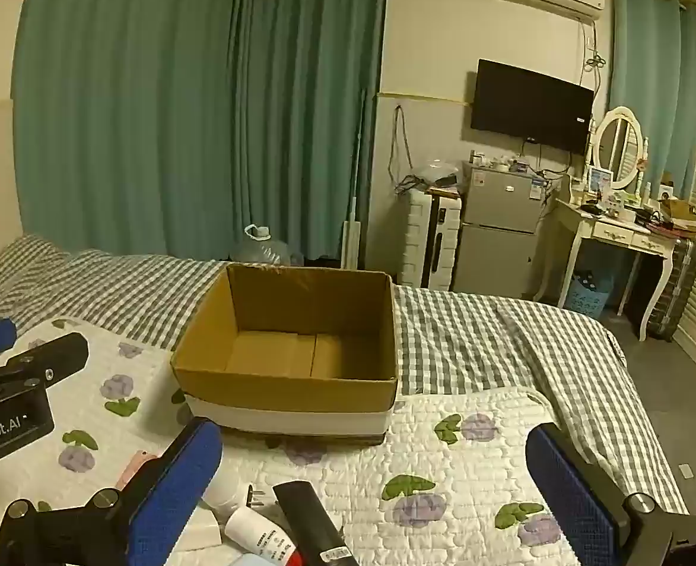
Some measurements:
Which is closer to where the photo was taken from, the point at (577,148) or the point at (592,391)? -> the point at (592,391)
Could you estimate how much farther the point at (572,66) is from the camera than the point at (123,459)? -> roughly 133 centimeters
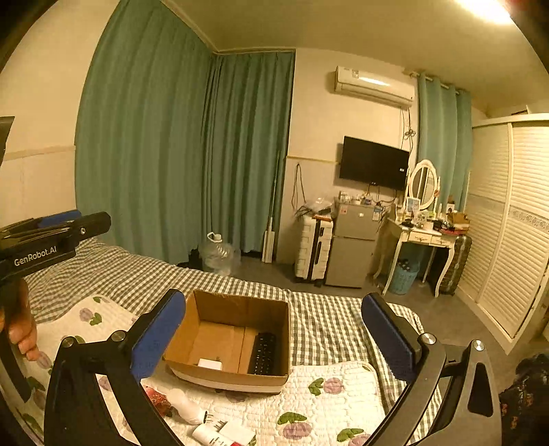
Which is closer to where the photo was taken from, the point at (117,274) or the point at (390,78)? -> the point at (117,274)
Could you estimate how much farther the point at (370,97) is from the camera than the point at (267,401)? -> roughly 145 centimeters
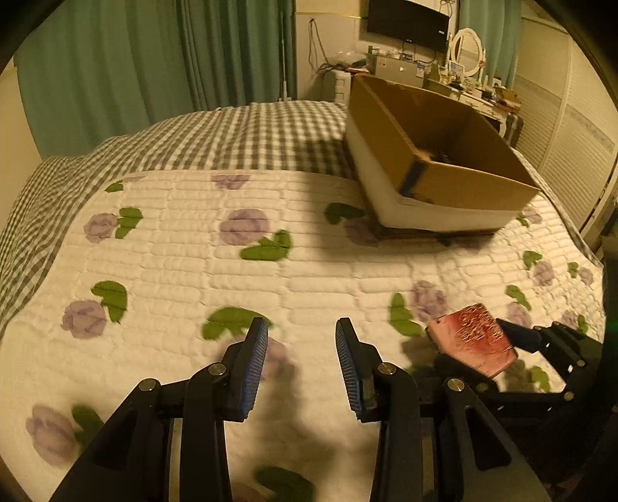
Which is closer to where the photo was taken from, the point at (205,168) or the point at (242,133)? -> the point at (205,168)
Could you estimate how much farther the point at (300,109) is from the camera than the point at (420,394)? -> roughly 31 centimeters
